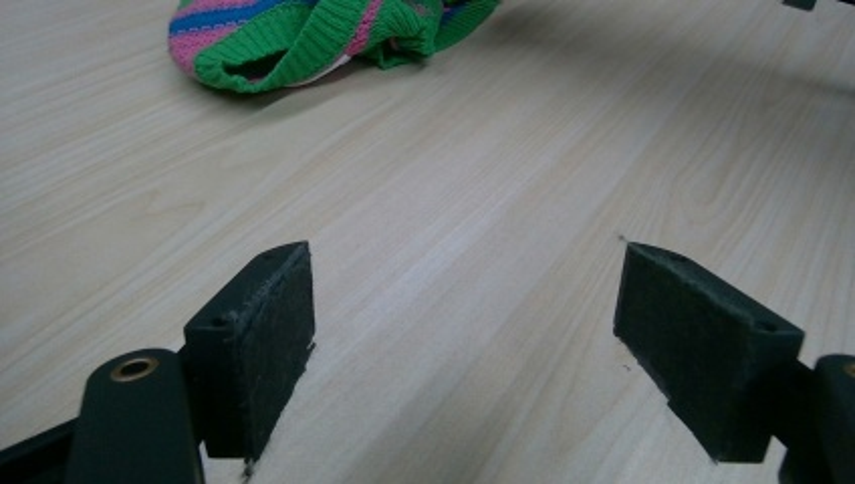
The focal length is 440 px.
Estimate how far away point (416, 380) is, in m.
0.143
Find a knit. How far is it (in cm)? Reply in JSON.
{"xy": [301, 35], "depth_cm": 21.5}
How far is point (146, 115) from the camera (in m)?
0.221
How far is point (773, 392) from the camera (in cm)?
6.4
